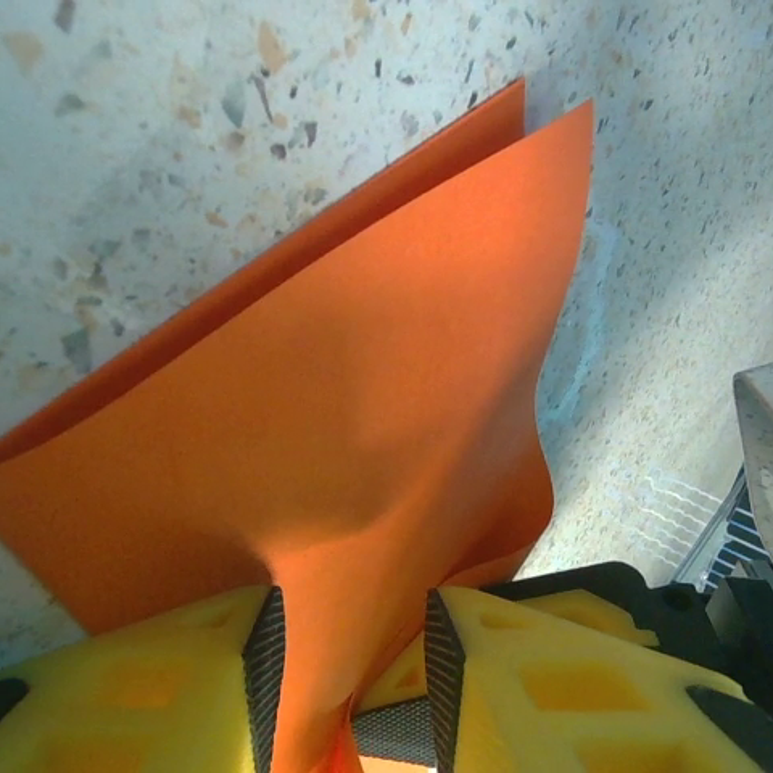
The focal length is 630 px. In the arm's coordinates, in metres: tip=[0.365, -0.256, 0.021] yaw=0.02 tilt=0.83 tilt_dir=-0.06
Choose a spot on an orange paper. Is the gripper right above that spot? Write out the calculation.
Orange paper: at (321, 434)
Going straight down, the gripper lands at: (302, 577)
Error right in the image ≈ 0.004 m
Error up in the image ≈ 0.026 m
Image right, in the arm's axes = (cos(yaw), sin(yaw)) = (cos(0.02), sin(0.02)) = (1.000, 0.020)
Image up, in the arm's axes = (-sin(yaw), cos(yaw)) = (-0.020, 1.000)
Move = error right × image right + error up × image up = 0.004 × (1.000, 0.020) + 0.026 × (-0.020, 1.000) = (0.003, 0.026) m
Goal = tip + move = (0.365, -0.256) + (0.003, 0.026) = (0.368, -0.230) m
Distance to move = √(0.003² + 0.026²) = 0.026 m
Lined up (within 0.02 m)? 0.026 ≥ 0.02, so no
